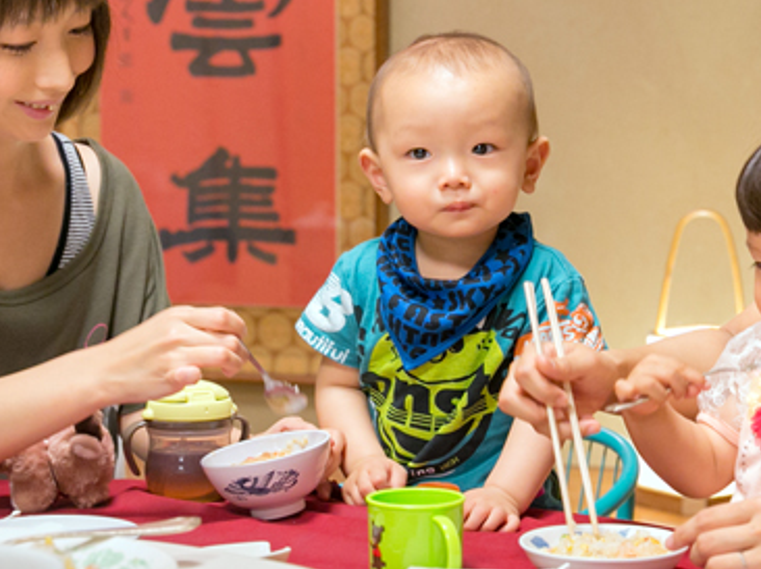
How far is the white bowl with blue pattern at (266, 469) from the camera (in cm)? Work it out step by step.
Opposite edges: (201, 466), (330, 443)
Physical span ≈ 14.7 cm
Span in pixels = √((330 - 201)² + (466 - 443)²) = 131 px
Focal length ≈ 1130 px
Depth = focal length × physical span / span in pixels = 1130 × 14.7 / 131 = 126.8 cm
